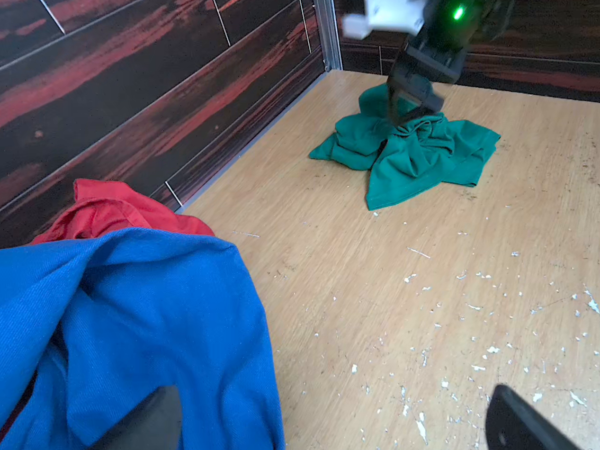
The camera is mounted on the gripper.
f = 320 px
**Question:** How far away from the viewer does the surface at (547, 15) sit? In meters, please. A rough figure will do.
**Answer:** ~0.47 m

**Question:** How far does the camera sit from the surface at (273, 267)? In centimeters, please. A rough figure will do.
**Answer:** ~44 cm

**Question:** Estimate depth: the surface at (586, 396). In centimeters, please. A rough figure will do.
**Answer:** ~26 cm

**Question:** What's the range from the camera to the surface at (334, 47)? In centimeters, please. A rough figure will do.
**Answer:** ~74 cm

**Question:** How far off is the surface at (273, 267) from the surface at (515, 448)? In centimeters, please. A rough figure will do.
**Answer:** ~37 cm

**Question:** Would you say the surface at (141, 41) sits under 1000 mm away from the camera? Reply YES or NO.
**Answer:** YES

